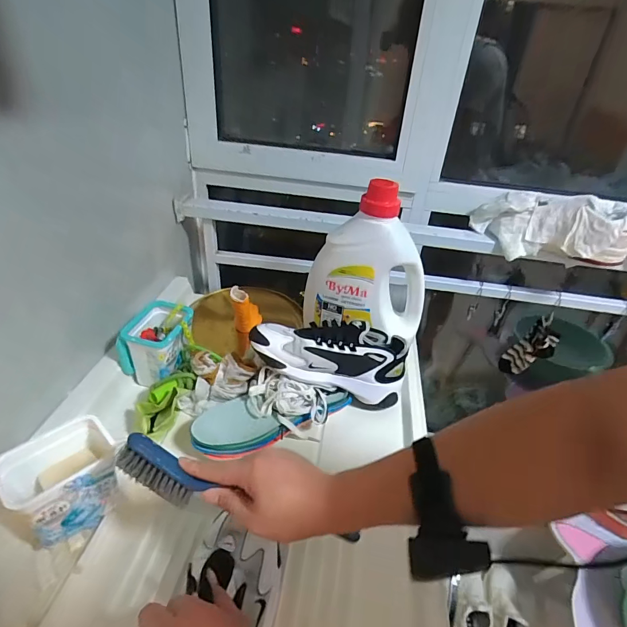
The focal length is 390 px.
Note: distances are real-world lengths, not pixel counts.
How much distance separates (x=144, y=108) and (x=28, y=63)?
0.209 m

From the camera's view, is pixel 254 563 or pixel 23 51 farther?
pixel 23 51

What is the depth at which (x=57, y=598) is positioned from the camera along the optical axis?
463 millimetres

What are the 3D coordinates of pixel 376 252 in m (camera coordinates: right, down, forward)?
(0.109, -0.106, 0.677)

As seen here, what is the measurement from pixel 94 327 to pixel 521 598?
1.486 metres

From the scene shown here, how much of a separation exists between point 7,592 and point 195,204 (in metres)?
0.763

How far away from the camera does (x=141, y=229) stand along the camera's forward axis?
100.3 centimetres

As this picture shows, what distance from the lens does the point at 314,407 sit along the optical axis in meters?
0.664

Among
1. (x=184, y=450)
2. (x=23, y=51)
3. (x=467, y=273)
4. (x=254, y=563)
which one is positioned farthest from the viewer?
(x=467, y=273)

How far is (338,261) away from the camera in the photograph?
69.6 cm

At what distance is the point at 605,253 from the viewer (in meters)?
0.788

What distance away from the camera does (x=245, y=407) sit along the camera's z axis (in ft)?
2.188

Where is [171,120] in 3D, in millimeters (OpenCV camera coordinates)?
(-329, -449, 907)

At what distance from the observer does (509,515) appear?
0.364m

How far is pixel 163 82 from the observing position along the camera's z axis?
2.779 ft

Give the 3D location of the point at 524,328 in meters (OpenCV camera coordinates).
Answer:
(1.084, 0.078, 2.006)

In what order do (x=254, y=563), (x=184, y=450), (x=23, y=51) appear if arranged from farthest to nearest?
(x=23, y=51) > (x=184, y=450) > (x=254, y=563)

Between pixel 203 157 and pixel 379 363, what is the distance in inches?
26.62

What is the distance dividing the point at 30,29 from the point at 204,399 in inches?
29.23

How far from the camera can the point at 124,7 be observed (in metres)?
0.741

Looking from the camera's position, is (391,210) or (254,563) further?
(391,210)

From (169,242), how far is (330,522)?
0.865 meters

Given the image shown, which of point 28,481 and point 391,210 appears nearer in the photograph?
point 28,481
